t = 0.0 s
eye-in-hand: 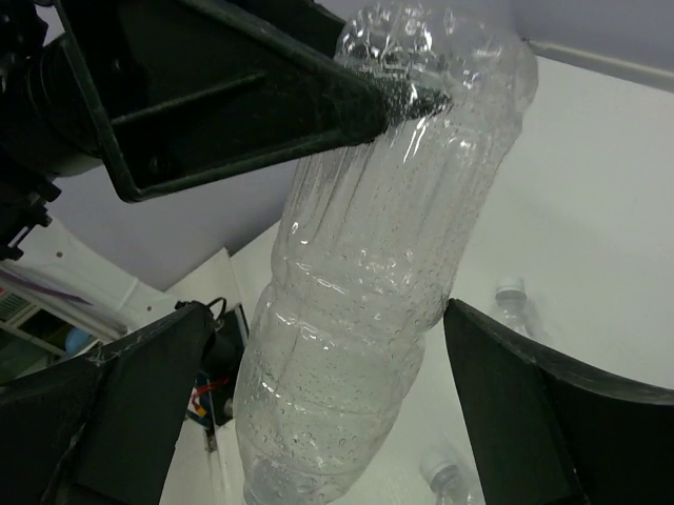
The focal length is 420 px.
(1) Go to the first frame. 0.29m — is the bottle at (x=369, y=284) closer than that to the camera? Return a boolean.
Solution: True
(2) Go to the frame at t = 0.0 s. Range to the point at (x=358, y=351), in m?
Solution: 0.138m
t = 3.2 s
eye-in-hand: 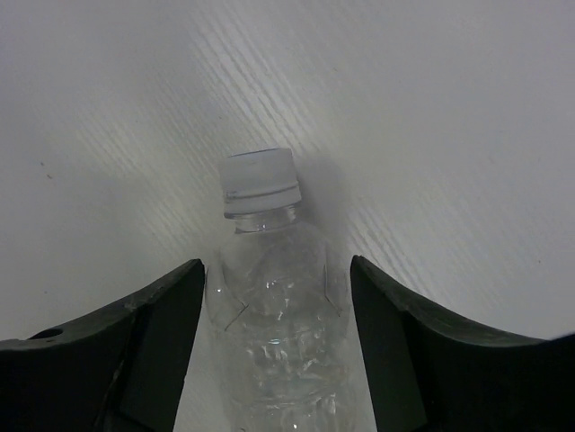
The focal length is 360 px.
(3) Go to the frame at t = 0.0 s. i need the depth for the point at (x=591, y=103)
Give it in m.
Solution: 0.622m
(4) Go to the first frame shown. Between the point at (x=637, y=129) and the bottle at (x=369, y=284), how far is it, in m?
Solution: 0.605m
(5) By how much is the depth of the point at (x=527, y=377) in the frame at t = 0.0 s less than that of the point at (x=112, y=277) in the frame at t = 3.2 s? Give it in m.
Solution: 0.107m
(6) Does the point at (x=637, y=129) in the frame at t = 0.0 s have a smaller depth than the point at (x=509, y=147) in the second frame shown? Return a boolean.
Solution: False
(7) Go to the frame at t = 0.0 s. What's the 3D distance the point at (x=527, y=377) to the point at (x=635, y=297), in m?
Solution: 0.439m
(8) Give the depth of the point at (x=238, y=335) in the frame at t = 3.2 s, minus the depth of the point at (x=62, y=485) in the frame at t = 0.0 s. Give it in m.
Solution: 0.112m
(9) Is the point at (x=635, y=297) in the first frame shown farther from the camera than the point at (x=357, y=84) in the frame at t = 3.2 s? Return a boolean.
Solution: True
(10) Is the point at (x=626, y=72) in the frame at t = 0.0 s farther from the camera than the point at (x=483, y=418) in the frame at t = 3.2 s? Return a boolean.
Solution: True
